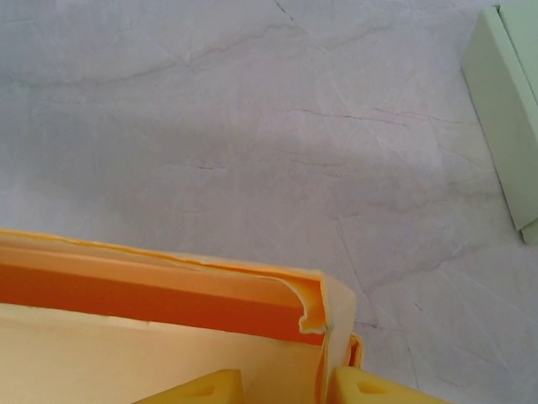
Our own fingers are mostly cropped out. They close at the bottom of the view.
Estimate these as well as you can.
sideways offset the green box near (536, 55) vs gripper
Use centimeters. Digits only. Use signs: + is right.
=> 11.1
up/down in my cam frame to face the green box near (536, 55)
=> up
How far to go forward till I'm level with the green box near (536, 55)? Use centimeters. Digits only.
=> 12.4
